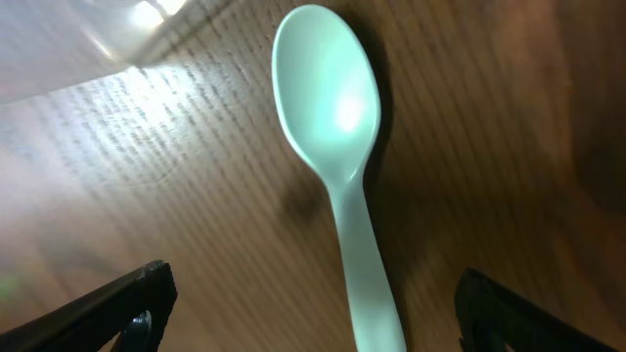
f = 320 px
<question>closer to camera: the pale green spoon at (336, 127) or the spot at (325, 252)?</question>
<answer>the pale green spoon at (336, 127)</answer>
<question>From the camera, how far is the spot at (281, 69)?</question>
<answer>approx. 3.9in</answer>
<question>How far is the spot at (325, 252) to the spot at (260, 33)?</question>
<answer>approx. 3.5in</answer>
<question>Tell me if the spot at (392, 126) is farther away than the spot at (115, 186). Reply YES or NO.</question>
<answer>NO</answer>
<question>What's the distance to the spot at (561, 271) from the camera position?</question>
<answer>approx. 4.9in</answer>
